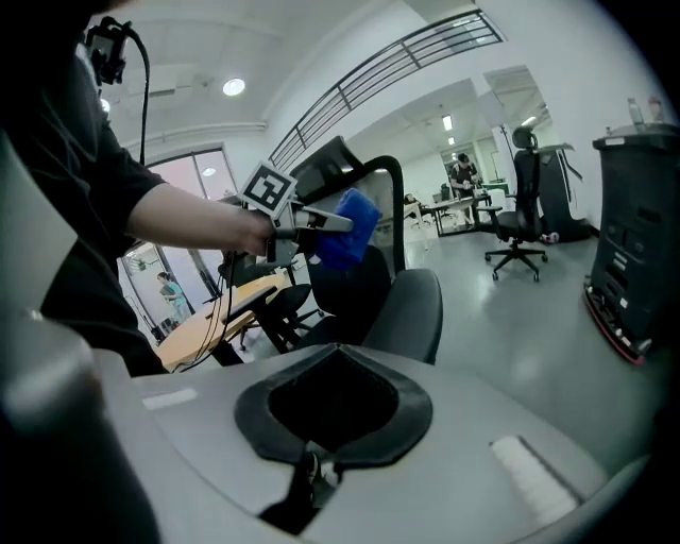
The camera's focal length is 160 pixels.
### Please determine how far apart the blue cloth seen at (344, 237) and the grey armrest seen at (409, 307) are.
16.4 cm

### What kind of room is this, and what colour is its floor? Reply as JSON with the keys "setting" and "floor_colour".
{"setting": "indoor office or lab space", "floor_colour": "grey"}

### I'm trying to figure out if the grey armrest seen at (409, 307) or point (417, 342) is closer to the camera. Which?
point (417, 342)

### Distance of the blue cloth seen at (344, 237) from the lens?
28.9 cm

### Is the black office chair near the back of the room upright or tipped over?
The black office chair is upright on its wheels.

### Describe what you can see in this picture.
A person in dark clothing reaches out with a gripper device bearing a black-and-white square marker and holding something blue, in a bright office-like room with black chairs, tables and other people in the background.

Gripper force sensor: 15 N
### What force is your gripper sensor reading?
15 N

